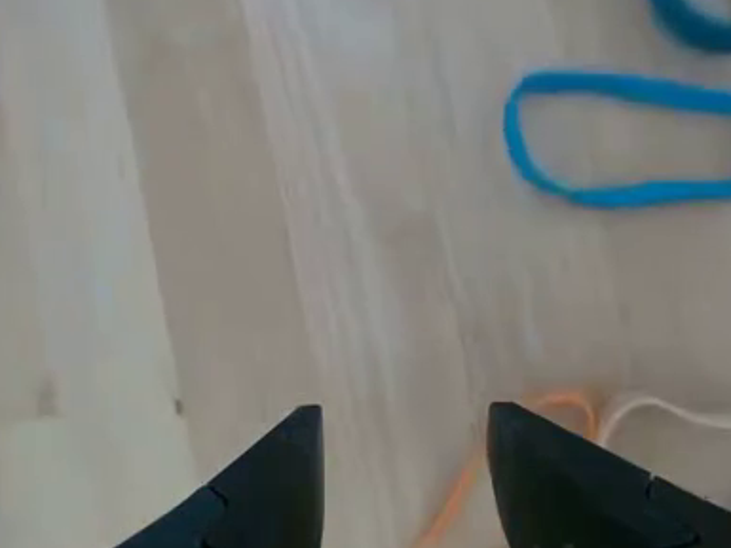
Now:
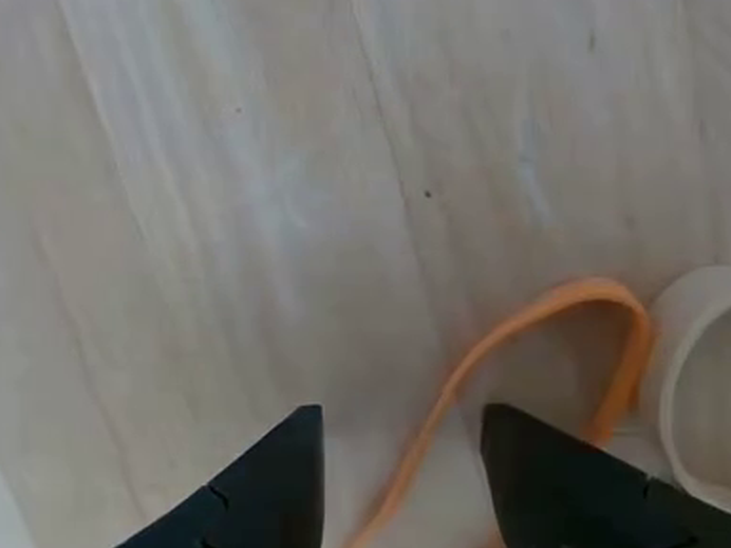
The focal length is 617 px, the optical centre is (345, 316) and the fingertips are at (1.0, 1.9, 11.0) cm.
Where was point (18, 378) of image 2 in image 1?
[221, 425]
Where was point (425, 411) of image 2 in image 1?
[467, 459]
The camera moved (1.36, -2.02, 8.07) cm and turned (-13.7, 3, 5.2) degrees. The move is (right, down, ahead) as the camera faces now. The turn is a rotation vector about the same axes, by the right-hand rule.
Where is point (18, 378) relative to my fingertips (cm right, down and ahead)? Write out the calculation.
Same point in image 1: (221, 425)
Lens distortion: small
With the camera's turn undone = (221, 425) rotated by (13.7, -3, -5.2) degrees = (193, 289)
Parallax in x = 193 - 18 = 175 px
Pixels from centre = 193 - 345 = -152 px
Depth = (focal length · move right - pixels from centre · move ahead) / parallax = (617 · 1.36 - (-152) · 8.07) / 175 = (839.12 - (-1226.64)) / 175 = 2065.76 / 175 = 11.8 cm
Right of the camera = (x - centre x) · depth / focal length = (18 - 345) · 11.8 / 617 = -6.3 cm
Down from the camera = (y - centre y) · depth / focal length = (378 - 316) · 11.8 / 617 = 1.2 cm
Offset = (right, down, depth) - fingertips = (-6.3, 1.2, 11.8) - (1.0, 1.9, 11.0) = (-7.3, -0.7, 0.8) cm
Is that point where the fingertips would close? no
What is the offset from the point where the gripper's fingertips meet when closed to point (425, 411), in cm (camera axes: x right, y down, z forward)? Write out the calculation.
Same point in image 1: (467, 459)
Lens distortion: small
With the camera's turn undone = (467, 459) rotated by (13.7, -3, -5.2) degrees = (437, 299)
Parallax in y = 299 - 411 = -112 px
Pixels from centre = 299 - 316 = -17 px
Depth = (focal length · move down - pixels from centre · move ahead) / parallax = (617 · (-2.02) - (-17) · 8.07) / (-112) = (-1246.34 - (-137.19)) / (-112) = -1109.15 / (-112) = 9.9 cm
Right of the camera = (x - centre x) · depth / focal length = (425 - 345) · 9.9 / 617 = 1.3 cm
Down from the camera = (y - centre y) · depth / focal length = (411 - 316) · 9.9 / 617 = 1.5 cm
Offset = (right, down, depth) - fingertips = (1.3, 1.5, 9.9) - (1.0, 1.9, 11.0) = (0.3, -0.4, -1.1) cm
Is that point where the fingertips would close? yes
